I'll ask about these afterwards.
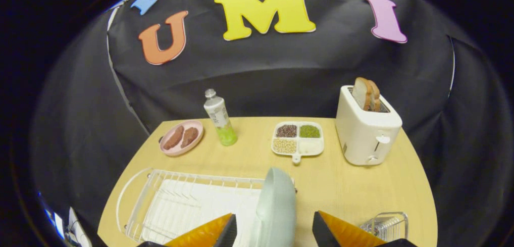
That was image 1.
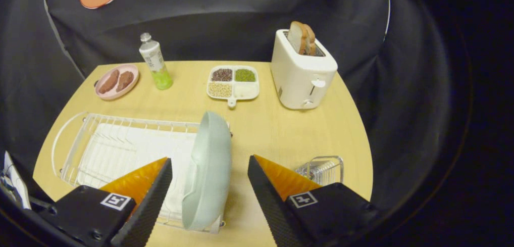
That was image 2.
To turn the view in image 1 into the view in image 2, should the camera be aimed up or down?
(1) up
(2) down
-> (2) down
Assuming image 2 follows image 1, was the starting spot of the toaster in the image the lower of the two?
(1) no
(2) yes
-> (2) yes
